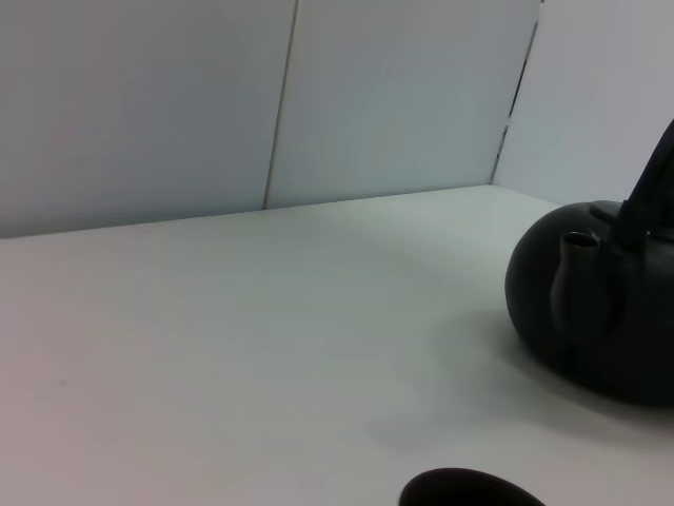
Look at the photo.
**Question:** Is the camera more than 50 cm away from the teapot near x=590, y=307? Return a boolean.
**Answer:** False

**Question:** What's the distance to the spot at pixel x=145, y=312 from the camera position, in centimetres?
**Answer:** About 33.0 cm.

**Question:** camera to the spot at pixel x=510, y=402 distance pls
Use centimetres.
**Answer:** About 31.2 cm.

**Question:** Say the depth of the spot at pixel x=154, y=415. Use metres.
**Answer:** About 0.251 m.

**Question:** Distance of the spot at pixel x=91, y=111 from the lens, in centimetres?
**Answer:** About 39.9 cm.

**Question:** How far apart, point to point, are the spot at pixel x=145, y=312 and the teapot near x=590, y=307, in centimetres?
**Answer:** About 21.7 cm.

